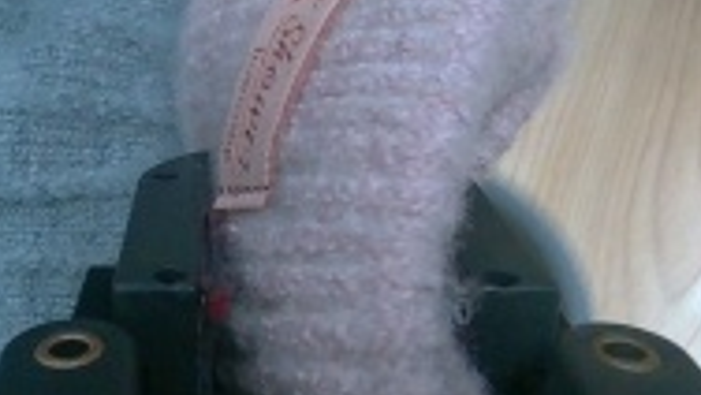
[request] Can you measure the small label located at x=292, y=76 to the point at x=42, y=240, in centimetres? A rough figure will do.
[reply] 4 centimetres
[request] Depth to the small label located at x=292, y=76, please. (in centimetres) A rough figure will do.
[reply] 9 centimetres
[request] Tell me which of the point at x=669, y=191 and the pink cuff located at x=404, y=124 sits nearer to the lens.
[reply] The pink cuff located at x=404, y=124
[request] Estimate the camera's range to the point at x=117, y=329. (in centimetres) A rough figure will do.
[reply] 7 centimetres
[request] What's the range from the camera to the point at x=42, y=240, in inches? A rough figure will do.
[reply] 4 inches
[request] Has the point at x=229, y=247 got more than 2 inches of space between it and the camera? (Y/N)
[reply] Y
